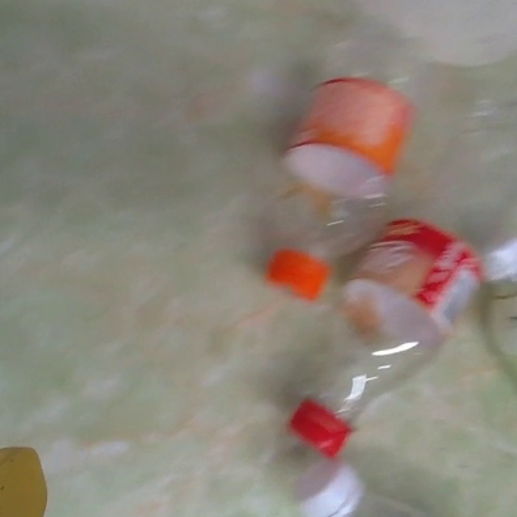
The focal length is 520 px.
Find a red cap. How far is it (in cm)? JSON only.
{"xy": [313, 422], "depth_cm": 25.0}
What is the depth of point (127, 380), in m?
0.259
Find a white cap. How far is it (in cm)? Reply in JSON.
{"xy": [331, 490], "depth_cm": 24.3}
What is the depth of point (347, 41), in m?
0.330
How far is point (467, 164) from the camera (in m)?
0.355
